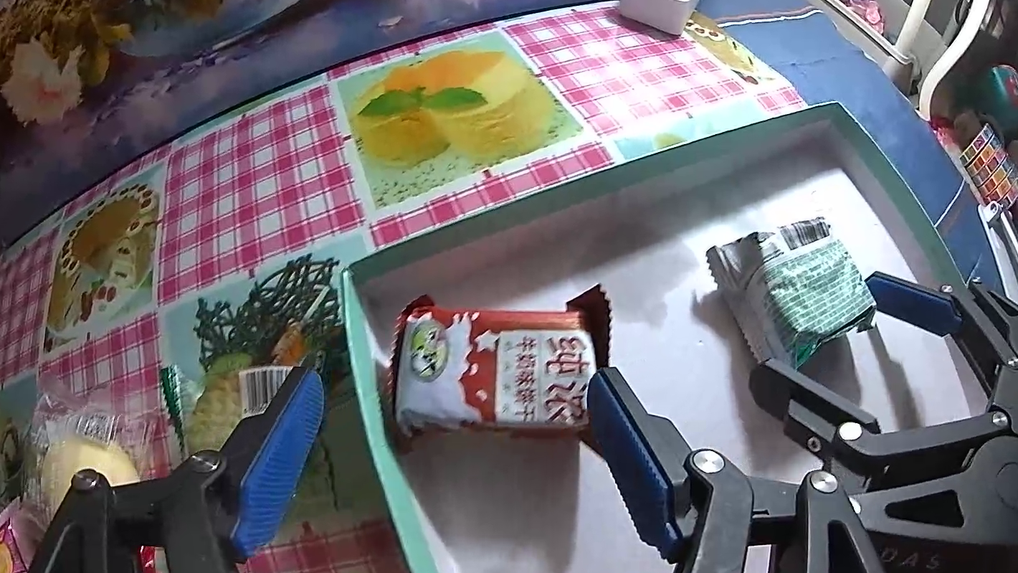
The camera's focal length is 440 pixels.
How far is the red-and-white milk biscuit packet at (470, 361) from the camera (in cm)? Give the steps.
True span ≈ 7.1 cm
Opposite edges: (392, 364), (607, 358)
Span in the image = √((607 − 392)² + (364 − 358)²) = 215 px
Distance from the camera = focal length × true span / span in the image = 440 × 7.1 / 215 = 14.5 cm
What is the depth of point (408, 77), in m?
0.25
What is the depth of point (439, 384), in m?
0.14
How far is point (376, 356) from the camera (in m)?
0.16
